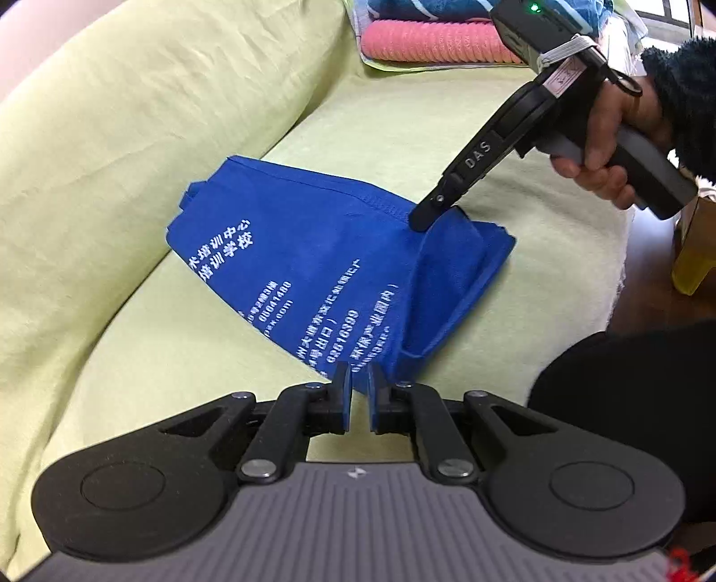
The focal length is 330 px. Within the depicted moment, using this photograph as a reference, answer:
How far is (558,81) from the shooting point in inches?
5.23

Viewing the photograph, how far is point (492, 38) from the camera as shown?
18.40 inches

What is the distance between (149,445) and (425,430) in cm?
6.6

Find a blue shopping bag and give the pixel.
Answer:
(313, 250)

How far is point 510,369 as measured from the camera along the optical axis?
7.47 inches

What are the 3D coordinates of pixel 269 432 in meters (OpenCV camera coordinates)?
(-0.022, 0.032, 0.075)

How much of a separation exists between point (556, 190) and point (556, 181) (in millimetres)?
12

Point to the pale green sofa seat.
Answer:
(180, 341)

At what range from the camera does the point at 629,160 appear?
0.147 m

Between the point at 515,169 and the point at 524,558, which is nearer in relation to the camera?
the point at 524,558

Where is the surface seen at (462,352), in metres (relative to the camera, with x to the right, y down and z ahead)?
(0.066, 0.033, 0.207)

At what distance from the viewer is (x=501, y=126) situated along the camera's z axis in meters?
0.156

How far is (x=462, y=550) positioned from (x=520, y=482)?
0.021 meters

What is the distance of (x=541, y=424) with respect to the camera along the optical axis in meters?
0.074

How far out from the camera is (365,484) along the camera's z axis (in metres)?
0.057

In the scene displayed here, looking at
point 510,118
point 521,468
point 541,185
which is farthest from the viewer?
point 541,185

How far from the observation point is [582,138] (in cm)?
15.6

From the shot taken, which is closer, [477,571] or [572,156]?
[477,571]

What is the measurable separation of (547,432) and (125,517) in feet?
0.310
